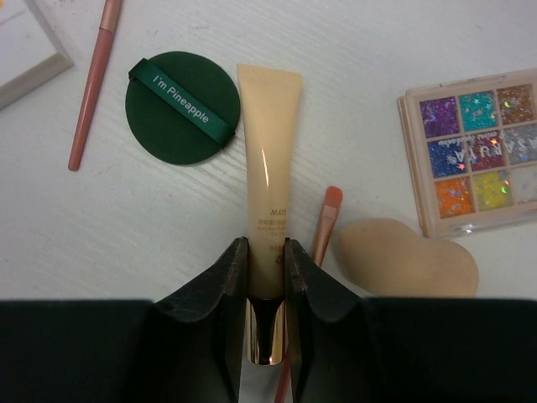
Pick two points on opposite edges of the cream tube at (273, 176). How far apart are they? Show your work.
Physical size ≈ 12.9 cm
Opposite edges: (269, 68), (280, 361)
Size in pixels = √((280 − 269)² + (361 − 68)²) = 293 px
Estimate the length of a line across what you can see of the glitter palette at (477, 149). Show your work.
Physical size ≈ 7.1 cm
Opposite edges: (466, 82), (491, 226)
Size in pixels = √((491 − 466)² + (226 − 82)²) = 146 px
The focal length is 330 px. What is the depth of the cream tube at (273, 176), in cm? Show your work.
Depth = focal length × physical size / size in pixels = 330 × 12.9 / 293 = 14.5 cm
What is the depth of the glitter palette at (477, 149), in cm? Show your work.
Depth = focal length × physical size / size in pixels = 330 × 7.1 / 146 = 16.0 cm
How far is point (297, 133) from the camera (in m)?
0.157
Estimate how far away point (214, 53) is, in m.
0.156
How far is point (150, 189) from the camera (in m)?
0.154
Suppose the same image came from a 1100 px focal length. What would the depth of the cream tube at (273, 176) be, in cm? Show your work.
Depth = focal length × physical size / size in pixels = 1100 × 12.9 / 293 = 48.4 cm
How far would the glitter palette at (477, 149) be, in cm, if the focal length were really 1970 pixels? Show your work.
Depth = focal length × physical size / size in pixels = 1970 × 7.1 / 146 = 95.8 cm
